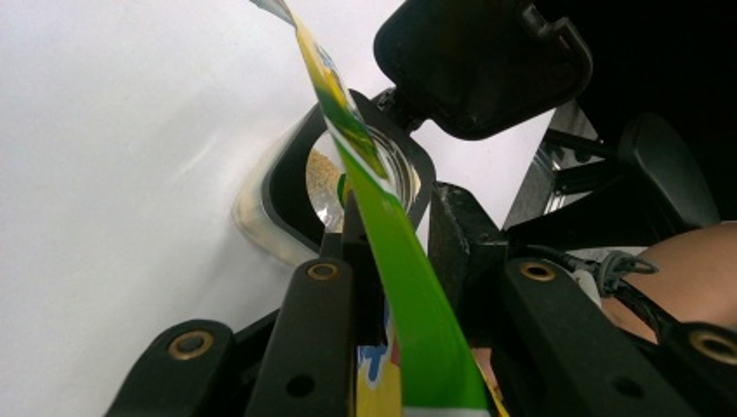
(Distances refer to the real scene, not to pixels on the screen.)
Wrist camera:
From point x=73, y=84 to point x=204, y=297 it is 5 inches.
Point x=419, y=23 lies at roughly 6 inches from the camera.
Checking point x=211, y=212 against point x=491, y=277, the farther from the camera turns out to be point x=211, y=212.
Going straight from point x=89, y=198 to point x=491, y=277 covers 8 inches.
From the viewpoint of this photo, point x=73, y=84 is 8 inches away.
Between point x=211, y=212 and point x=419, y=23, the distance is 6 inches.
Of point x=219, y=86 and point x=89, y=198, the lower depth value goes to point x=89, y=198.
